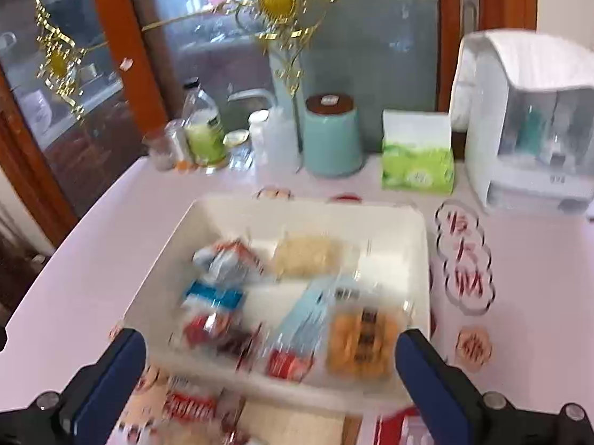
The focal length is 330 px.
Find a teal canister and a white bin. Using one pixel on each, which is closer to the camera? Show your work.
Teal canister: pixel (329, 126), depth ≈ 52.1 cm
White bin: pixel (386, 236), depth ≈ 41.7 cm
Comparison: 41.7 < 52.1
Answer: white bin
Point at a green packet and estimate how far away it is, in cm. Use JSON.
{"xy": [407, 169], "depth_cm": 50.4}
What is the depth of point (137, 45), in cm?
57.3
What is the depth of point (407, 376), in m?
0.097
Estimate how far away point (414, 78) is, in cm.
52.7
